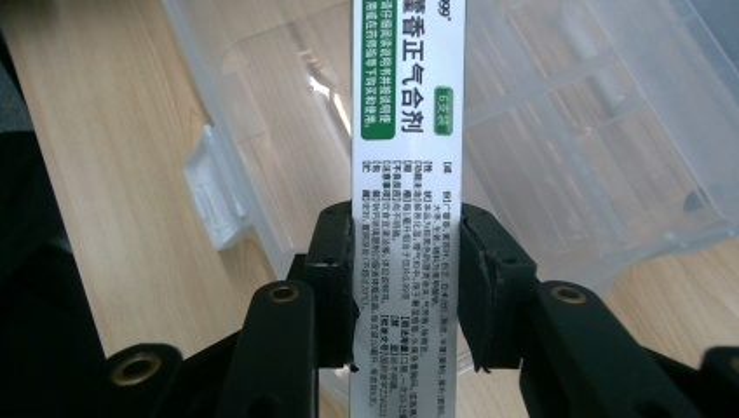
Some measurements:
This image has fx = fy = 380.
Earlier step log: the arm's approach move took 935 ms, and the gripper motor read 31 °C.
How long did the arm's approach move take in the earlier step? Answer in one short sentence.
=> The approach move took 935 ms.
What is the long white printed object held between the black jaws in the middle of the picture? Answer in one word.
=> Box
What's the depth of the spot at pixel <626, 218> in this frame in cm? Round it. Leave out the unit.
=> 33
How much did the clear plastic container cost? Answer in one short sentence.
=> I can't tell its price from the photo.
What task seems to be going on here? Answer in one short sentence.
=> A gripper is holding a medicine box above a clear plastic container, either putting it in or taking it out.
